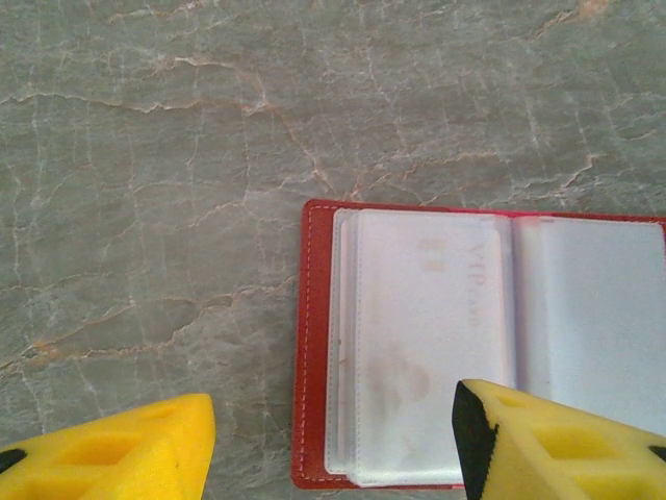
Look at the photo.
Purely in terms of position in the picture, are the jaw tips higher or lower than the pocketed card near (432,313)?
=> Lower
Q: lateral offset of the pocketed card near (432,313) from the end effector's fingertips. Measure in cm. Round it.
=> Right by 4 cm
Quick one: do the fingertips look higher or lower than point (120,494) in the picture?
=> Higher
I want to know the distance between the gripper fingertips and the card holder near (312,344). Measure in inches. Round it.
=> About 2 in
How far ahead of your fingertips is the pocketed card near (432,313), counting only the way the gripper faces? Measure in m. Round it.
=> About 0.05 m
